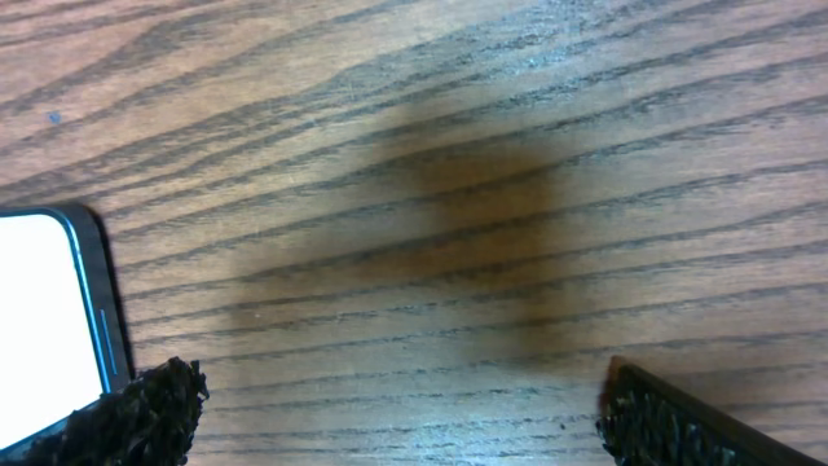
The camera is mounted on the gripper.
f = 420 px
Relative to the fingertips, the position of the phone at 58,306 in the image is higher.
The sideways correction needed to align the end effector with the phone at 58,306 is 0.092 m to the left.
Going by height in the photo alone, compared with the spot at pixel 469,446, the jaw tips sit higher.
